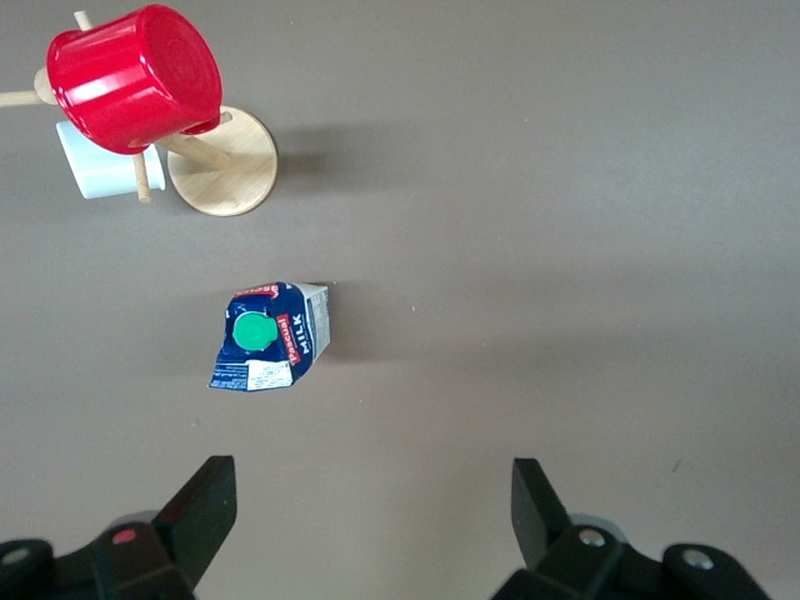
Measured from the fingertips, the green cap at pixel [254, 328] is 26.6 cm away.
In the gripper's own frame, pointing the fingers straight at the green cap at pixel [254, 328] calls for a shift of 11.4 cm to the left and 2.2 cm up.
